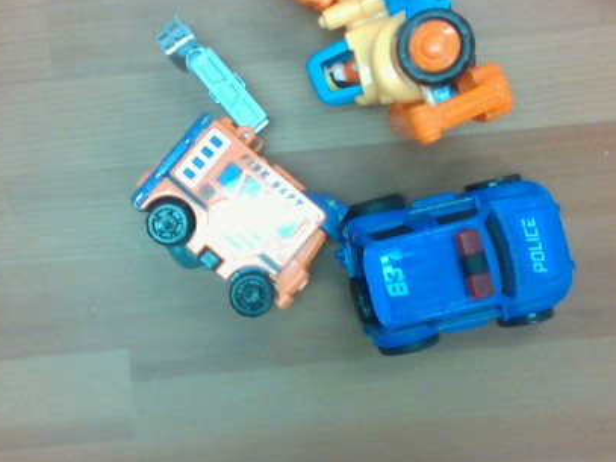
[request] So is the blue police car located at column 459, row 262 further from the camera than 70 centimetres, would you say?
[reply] No
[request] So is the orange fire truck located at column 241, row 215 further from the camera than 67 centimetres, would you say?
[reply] No
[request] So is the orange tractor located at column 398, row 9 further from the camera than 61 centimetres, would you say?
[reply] No
